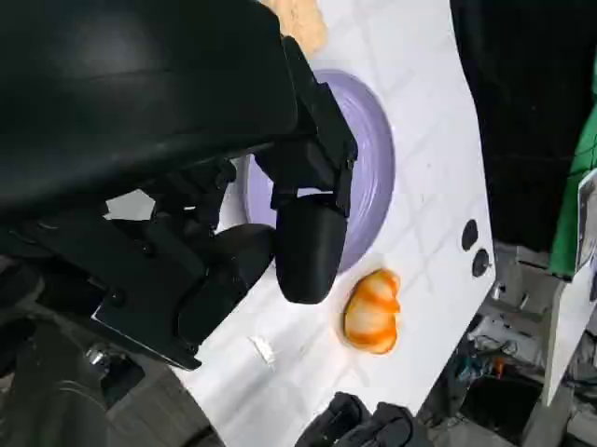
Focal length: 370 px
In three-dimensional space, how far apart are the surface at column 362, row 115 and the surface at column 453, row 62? 8.6 in
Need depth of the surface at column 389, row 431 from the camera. 9.5 in
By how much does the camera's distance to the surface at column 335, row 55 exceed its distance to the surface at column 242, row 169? 2.1 in
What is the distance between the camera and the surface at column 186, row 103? 2.5 in
